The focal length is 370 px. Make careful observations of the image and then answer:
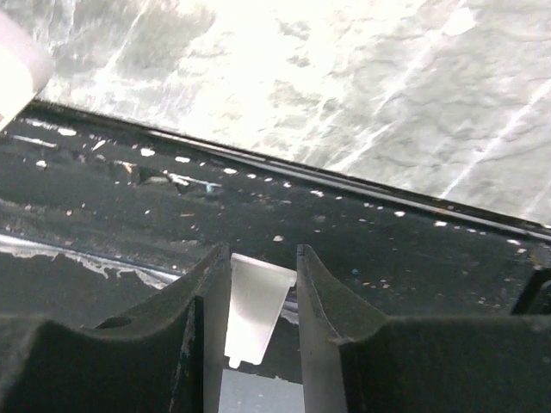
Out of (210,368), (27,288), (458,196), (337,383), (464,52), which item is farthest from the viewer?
(27,288)

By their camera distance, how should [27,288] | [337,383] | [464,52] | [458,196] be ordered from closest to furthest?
[337,383] → [464,52] → [458,196] → [27,288]

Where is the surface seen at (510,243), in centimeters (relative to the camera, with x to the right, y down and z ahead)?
(11.5, 1.8, 18.2)

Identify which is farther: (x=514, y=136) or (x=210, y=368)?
(x=514, y=136)

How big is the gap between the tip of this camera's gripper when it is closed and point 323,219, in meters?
0.04

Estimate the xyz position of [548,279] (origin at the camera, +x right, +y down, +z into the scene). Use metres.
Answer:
(0.135, 0.036, 0.183)

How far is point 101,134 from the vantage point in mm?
171

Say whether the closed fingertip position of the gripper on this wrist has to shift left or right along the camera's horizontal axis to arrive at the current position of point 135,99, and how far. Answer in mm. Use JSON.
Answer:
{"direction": "left", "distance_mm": 57}

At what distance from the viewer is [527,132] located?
16.3cm

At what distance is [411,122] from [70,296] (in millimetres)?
192

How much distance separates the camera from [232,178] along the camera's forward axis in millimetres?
176

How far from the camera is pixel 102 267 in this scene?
0.19m

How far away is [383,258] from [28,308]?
190 mm

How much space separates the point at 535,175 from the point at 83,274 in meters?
0.23

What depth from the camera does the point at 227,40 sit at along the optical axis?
155 millimetres

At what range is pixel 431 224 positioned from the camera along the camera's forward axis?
0.590ft

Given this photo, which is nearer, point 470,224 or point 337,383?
point 337,383

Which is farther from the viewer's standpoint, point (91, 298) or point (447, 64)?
point (91, 298)

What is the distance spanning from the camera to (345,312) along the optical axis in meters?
0.08

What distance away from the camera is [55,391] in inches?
1.39

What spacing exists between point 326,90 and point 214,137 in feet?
0.18

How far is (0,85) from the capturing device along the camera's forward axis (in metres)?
0.08

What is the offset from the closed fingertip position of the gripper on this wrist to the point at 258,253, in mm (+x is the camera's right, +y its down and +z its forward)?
(-4, 6, 40)

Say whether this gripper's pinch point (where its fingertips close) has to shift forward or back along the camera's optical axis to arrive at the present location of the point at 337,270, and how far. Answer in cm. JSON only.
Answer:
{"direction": "forward", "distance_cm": 4.1}

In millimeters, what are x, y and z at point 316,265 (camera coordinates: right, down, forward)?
(13, 18, 115)

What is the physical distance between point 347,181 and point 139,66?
0.345 feet

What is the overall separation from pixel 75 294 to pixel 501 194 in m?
0.22
